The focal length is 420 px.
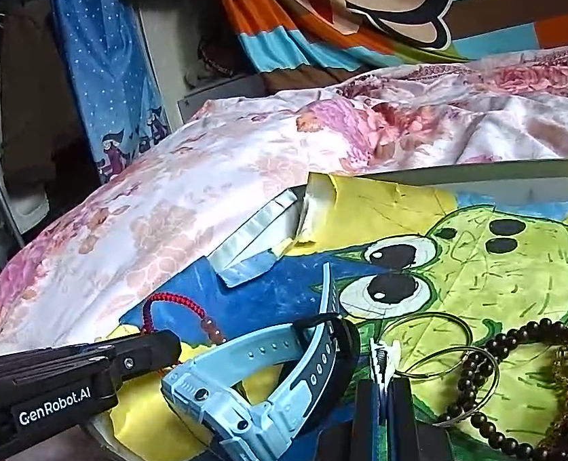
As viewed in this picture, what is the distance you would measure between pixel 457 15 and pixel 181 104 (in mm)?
1010

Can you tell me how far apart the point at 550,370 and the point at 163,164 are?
1.502ft

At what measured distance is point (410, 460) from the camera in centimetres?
7.5

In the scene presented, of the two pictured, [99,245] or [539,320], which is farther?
[99,245]

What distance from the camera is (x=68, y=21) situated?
977 mm

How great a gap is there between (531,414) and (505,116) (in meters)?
0.453

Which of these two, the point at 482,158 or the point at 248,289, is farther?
the point at 482,158

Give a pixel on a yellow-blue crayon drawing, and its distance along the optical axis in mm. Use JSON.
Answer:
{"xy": [506, 261], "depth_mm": 210}

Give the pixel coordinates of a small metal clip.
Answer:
(381, 362)

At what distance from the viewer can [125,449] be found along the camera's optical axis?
159 millimetres

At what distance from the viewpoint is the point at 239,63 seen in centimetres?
129.2

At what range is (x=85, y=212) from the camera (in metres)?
0.451

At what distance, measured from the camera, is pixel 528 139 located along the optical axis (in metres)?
0.394

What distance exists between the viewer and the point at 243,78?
49.34 inches

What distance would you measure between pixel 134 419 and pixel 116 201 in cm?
29.5

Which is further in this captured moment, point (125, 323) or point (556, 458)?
point (125, 323)

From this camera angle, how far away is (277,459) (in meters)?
0.136

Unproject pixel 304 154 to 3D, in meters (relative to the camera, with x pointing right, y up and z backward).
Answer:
(0.022, 0.089, -0.486)

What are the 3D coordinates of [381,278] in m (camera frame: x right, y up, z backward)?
(0.057, -0.028, -0.240)
